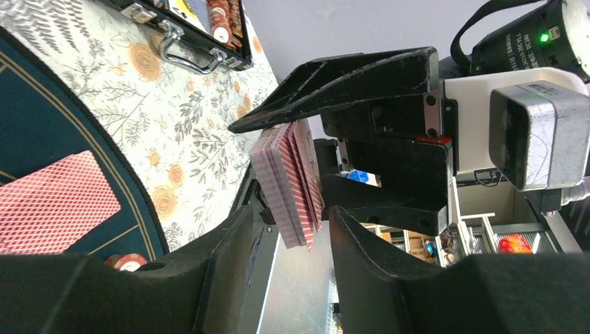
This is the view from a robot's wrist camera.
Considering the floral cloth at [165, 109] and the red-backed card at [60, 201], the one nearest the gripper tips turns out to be the red-backed card.
